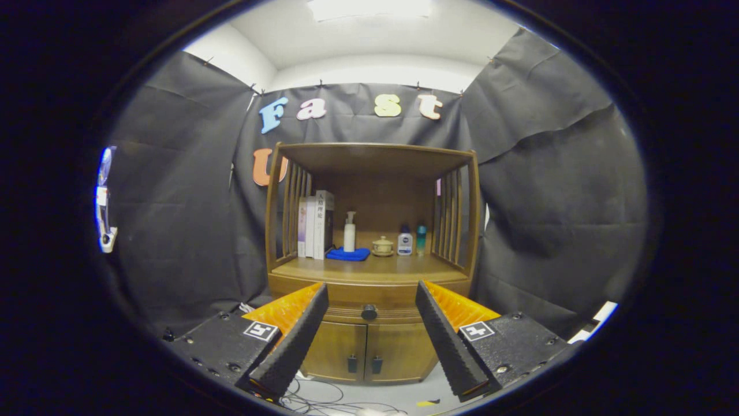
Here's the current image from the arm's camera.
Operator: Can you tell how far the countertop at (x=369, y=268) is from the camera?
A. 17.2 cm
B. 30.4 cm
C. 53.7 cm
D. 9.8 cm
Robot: C.
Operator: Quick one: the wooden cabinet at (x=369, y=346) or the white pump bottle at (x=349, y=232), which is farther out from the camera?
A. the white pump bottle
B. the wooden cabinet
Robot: A.
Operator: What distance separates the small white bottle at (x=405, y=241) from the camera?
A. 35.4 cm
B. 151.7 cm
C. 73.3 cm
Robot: C.
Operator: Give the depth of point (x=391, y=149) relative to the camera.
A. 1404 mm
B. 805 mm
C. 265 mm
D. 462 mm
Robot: D.
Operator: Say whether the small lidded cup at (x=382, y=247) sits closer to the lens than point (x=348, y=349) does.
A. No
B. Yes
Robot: A.
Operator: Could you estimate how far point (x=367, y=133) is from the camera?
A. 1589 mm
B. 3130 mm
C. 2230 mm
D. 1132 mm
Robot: D.
